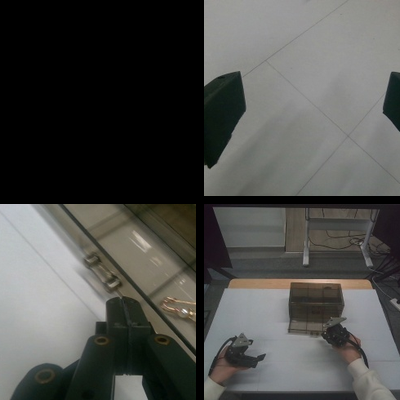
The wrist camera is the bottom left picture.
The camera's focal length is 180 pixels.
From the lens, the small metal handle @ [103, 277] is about 13 centimetres away.
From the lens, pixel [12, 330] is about 13 centimetres away.
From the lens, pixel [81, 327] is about 13 centimetres away.
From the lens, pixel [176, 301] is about 14 centimetres away.
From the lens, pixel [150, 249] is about 16 centimetres away.
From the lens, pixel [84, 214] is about 17 centimetres away.
